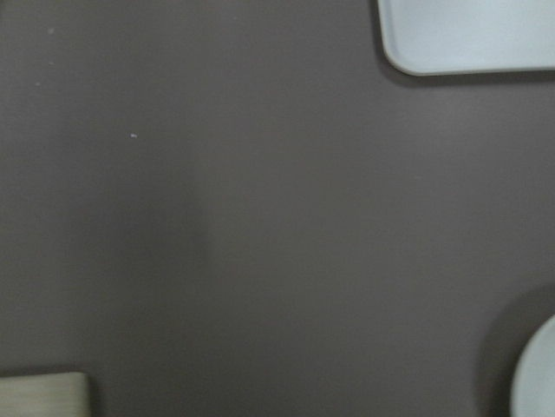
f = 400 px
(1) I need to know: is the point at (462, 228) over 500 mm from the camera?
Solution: No.
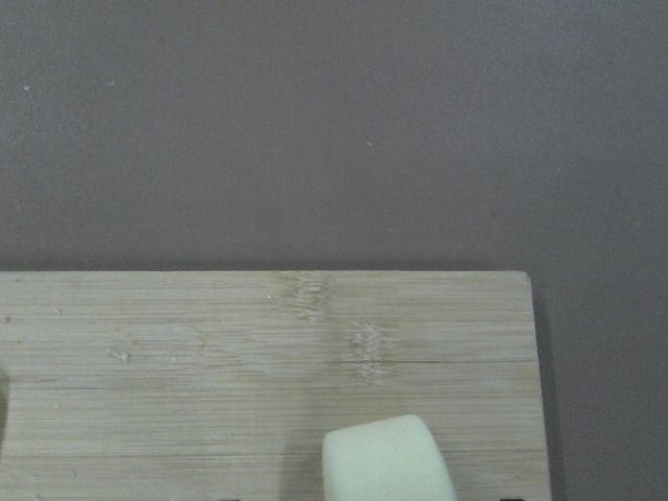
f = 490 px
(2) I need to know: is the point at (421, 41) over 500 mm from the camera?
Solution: No.
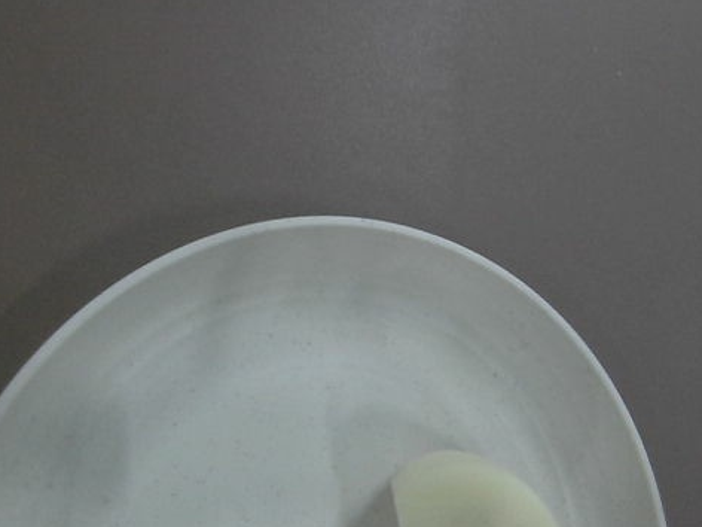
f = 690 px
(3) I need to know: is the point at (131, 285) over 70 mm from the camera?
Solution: Yes.
